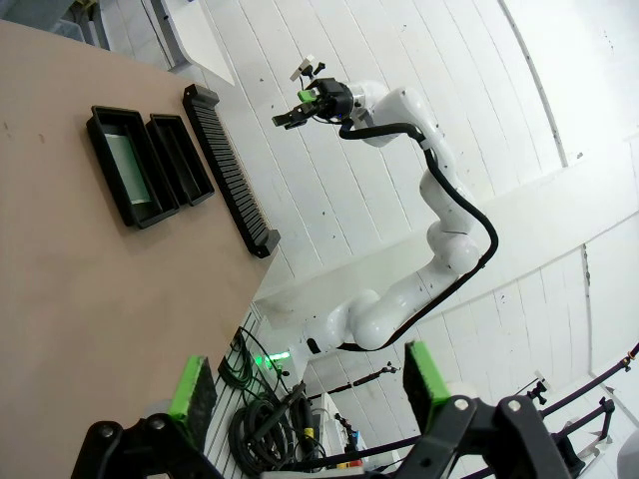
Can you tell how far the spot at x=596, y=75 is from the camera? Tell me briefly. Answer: The spot at x=596, y=75 sits 1.70 m from the camera.
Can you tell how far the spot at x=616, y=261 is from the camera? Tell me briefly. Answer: The spot at x=616, y=261 sits 1.99 m from the camera.
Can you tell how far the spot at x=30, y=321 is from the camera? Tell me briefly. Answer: The spot at x=30, y=321 sits 0.25 m from the camera.
